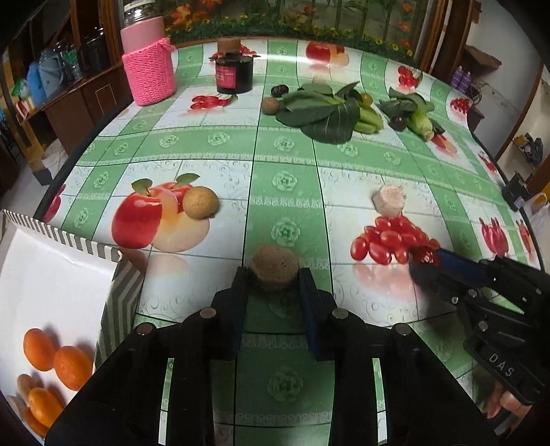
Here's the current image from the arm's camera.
### Estimate the distance from the camera to the point at (120, 366). Tell me briefly.
0.045 m.

### What distance separates the point at (162, 92) from the camera? Answer in a sentence.
It's 0.249 m away.

### Can you tell how far the point at (253, 278) is from the camera? Tell me briefly.
About 0.117 m.

### Please report the distance between the lens and the point at (197, 294). Tell me briefly.
About 0.120 m.

### The point at (265, 74) and the point at (443, 317): which of them is farther from the lens? Answer in a sentence.
The farther one is the point at (265, 74).

### How distant is the point at (197, 294) from the point at (443, 317)? Answer in a sentence.
The distance is about 0.184 m.

### Straight-line distance, the point at (265, 74) to the point at (187, 261)? Tell me briefly.
approx 0.365 m

